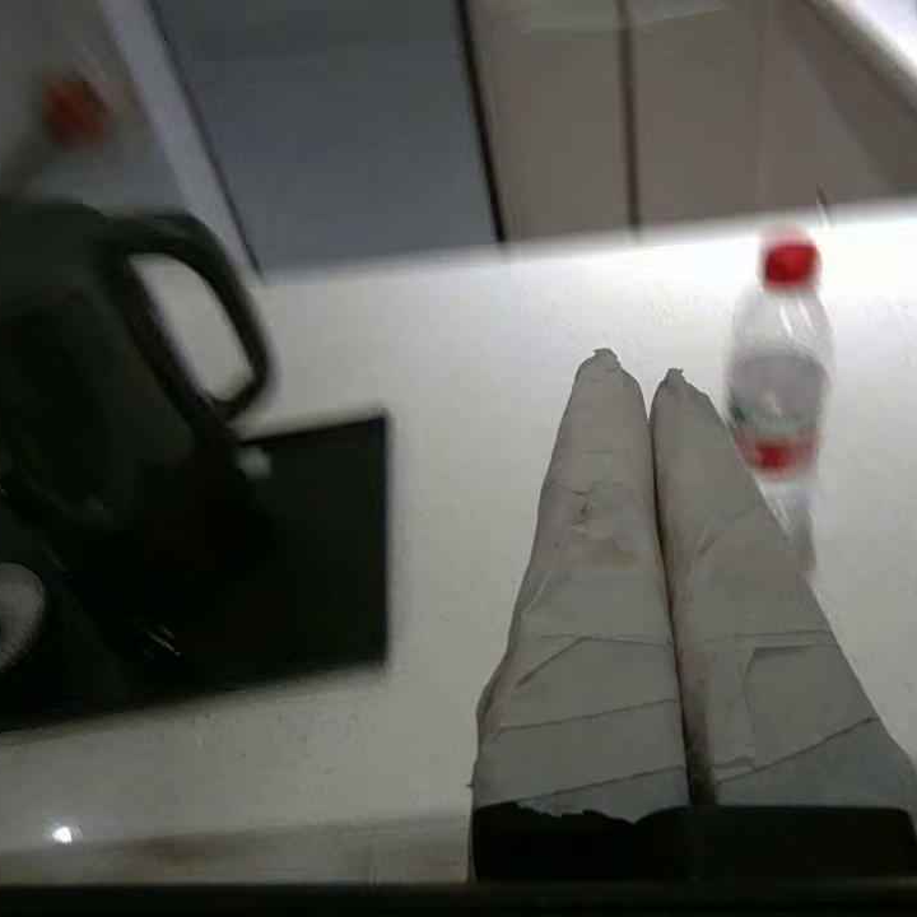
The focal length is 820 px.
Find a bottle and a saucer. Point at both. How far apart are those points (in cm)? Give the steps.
Bottle: at (783, 329), depth ~ 45.9 cm
Saucer: at (14, 587), depth ~ 56.9 cm
Gap in the image plane ~ 53.6 cm
Depth gap = 56.9 - 45.9 = 11.0 cm
Straight-line distance = sqrt(gap in the image plane**2 + depth gap**2) = sqrt(53.6**2 + 11.0**2) = 54.7 cm
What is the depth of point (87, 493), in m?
0.495
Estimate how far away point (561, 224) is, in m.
2.002
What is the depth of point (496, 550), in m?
0.572
